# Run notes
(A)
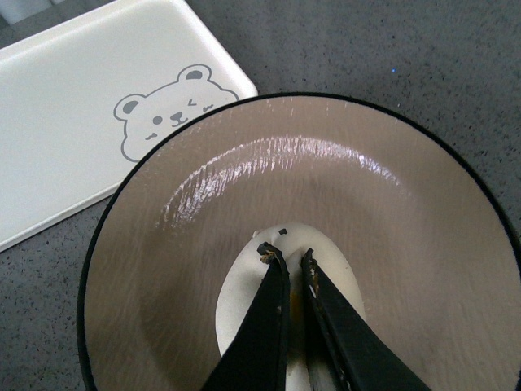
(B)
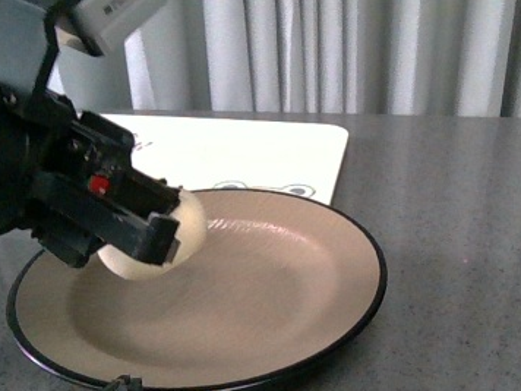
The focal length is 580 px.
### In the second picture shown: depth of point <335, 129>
72.2 centimetres

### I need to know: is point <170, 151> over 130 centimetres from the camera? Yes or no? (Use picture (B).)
No

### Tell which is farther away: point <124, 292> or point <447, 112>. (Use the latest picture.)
Point <447, 112>

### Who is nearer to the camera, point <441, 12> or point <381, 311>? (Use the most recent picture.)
Point <381, 311>

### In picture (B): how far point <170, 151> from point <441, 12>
38.4 centimetres

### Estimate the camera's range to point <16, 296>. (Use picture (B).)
34.0 centimetres

